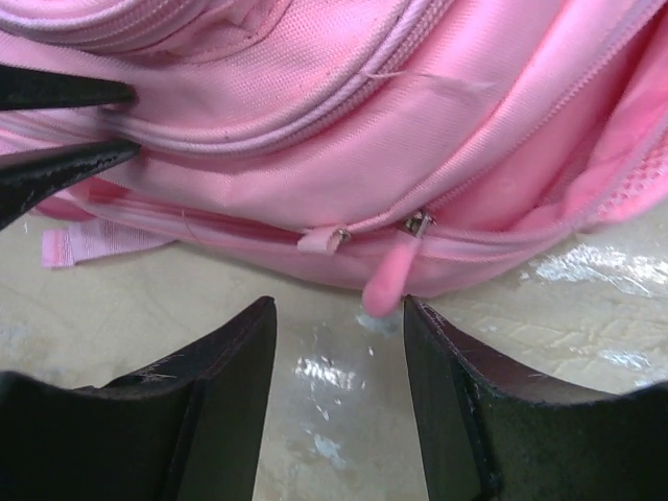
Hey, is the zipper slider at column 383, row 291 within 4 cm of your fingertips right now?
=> Yes
